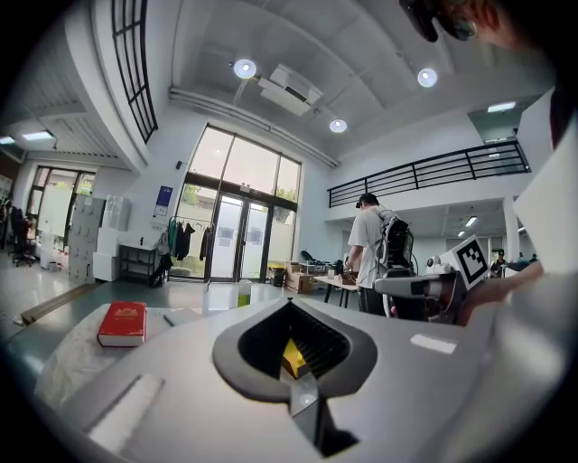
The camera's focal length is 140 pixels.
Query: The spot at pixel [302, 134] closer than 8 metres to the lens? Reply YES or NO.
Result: YES.
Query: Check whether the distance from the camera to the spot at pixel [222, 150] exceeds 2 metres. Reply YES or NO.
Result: YES.
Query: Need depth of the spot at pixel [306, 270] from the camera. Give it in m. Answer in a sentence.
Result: The spot at pixel [306, 270] is at a depth of 4.05 metres.
